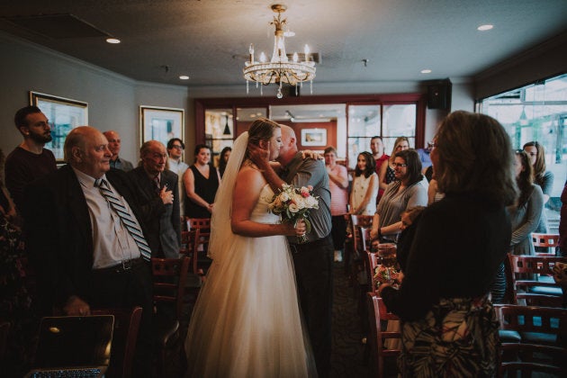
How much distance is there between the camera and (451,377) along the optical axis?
1.36 metres

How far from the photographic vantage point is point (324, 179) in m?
2.76

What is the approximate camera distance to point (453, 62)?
6.41 metres

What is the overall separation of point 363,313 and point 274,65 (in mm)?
2789

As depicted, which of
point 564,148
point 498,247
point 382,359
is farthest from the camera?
point 564,148

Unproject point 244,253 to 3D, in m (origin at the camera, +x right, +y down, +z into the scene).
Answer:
(-0.25, 0.42, 2.36)

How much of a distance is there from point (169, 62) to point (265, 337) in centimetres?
537

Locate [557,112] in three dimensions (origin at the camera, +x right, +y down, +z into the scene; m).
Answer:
(4.09, -1.15, 5.45)

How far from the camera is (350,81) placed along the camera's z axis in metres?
8.11

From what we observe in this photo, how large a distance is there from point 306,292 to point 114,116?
245 inches

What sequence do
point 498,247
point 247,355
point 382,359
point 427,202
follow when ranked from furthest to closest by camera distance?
point 427,202 → point 247,355 → point 382,359 → point 498,247

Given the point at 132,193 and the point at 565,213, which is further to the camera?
the point at 565,213

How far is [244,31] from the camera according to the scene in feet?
15.4

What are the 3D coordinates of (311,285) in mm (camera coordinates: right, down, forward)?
(203, 694, 2617)

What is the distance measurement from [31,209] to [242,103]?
23.1ft

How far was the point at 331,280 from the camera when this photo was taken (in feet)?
8.68

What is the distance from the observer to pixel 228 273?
236 centimetres

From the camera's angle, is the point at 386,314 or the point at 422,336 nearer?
the point at 422,336

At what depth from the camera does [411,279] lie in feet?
4.29

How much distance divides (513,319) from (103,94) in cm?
734

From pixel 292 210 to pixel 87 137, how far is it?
1.21 metres

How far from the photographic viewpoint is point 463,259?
4.13 ft

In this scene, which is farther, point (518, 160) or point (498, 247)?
point (518, 160)
